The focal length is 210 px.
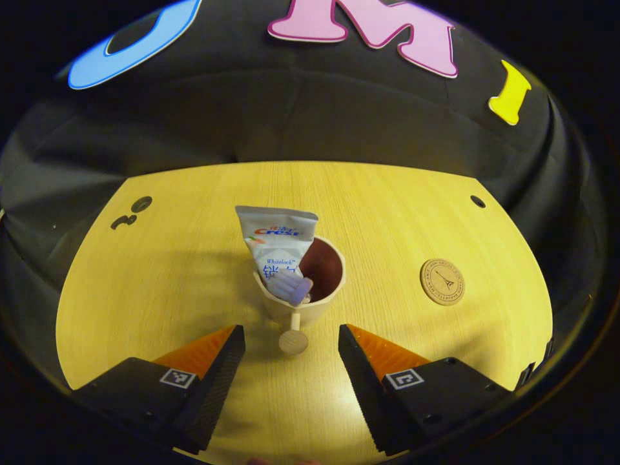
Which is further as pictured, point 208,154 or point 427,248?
point 208,154

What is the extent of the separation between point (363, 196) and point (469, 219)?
10.88 inches

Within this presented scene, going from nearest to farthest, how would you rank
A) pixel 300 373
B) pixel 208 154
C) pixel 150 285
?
1. pixel 300 373
2. pixel 150 285
3. pixel 208 154

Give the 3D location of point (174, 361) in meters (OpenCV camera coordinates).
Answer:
(-0.072, 0.080, 0.073)

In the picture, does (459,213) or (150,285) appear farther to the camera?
(459,213)

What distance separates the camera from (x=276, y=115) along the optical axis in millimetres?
318

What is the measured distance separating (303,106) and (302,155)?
0.134 m

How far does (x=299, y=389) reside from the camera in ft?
0.536

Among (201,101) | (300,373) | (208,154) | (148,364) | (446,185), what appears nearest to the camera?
(148,364)

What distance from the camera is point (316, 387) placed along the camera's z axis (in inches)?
6.56

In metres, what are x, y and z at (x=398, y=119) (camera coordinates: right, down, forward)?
(0.186, -0.262, 0.336)

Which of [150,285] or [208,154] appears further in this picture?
[208,154]

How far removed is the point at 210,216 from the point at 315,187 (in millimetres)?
203

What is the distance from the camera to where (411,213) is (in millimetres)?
366

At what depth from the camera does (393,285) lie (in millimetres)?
262

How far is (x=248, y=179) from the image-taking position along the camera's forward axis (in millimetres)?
396

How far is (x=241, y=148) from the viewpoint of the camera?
378 mm

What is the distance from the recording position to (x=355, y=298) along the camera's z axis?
0.810ft

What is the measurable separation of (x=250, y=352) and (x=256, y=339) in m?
0.021

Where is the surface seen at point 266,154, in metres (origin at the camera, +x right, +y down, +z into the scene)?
(-0.089, -0.190, 0.403)

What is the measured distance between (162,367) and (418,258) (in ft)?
1.118

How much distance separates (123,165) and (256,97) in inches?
14.19

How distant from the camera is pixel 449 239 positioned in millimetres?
330
